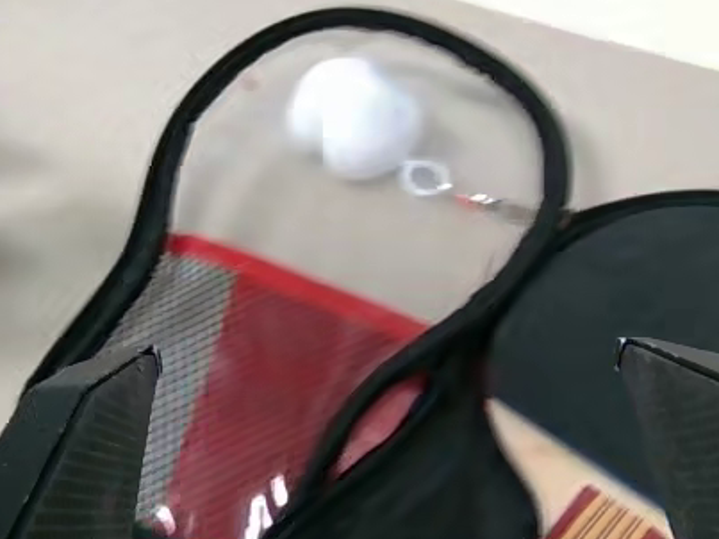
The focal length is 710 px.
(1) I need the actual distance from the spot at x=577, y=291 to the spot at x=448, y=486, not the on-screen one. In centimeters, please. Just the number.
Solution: 9.6
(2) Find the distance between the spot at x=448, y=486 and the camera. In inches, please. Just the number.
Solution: 9.0
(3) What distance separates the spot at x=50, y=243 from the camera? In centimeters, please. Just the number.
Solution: 33.0
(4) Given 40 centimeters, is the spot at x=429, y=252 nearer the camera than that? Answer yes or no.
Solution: yes
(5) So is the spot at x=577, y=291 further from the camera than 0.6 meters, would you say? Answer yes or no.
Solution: no
